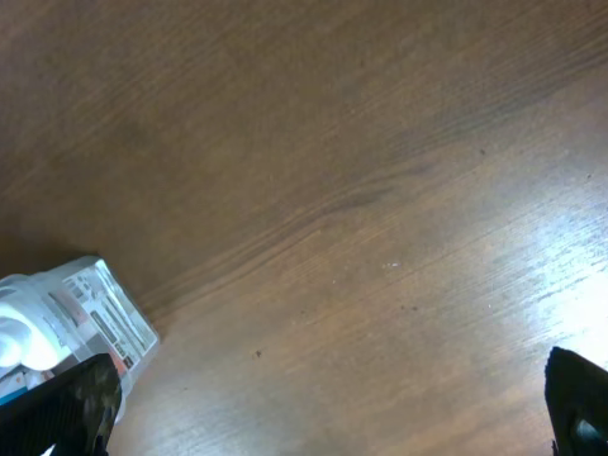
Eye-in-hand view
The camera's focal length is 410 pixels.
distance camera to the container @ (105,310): 355 millimeters
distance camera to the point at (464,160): 334 millimeters
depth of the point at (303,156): 348 millimeters
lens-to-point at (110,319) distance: 356 millimeters
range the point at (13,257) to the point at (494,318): 456 millimeters
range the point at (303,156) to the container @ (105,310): 214 millimeters
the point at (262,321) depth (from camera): 388 millimeters
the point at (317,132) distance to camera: 342 millimeters
